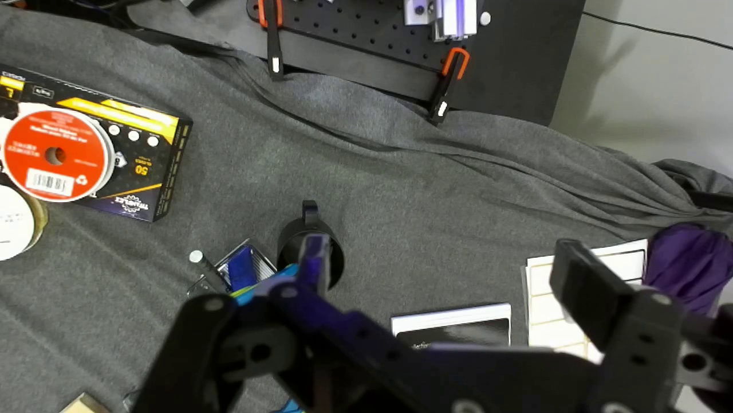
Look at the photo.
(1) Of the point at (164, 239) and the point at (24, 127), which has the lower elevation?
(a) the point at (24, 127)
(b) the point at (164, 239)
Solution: b
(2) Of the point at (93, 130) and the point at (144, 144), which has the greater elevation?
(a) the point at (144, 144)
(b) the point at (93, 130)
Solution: b
